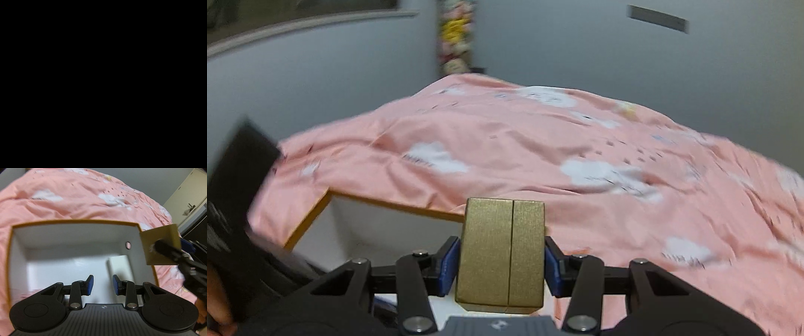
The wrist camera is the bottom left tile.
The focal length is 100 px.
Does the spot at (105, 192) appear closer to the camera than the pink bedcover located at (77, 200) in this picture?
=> no
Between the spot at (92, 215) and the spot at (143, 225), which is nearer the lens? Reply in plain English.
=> The spot at (92, 215) is closer.
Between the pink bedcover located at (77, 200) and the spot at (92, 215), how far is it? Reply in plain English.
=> Roughly 102 mm in a straight line.
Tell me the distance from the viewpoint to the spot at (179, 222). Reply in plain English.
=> Somewhere near 1574 mm.
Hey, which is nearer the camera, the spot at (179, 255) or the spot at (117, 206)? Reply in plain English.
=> The spot at (179, 255).
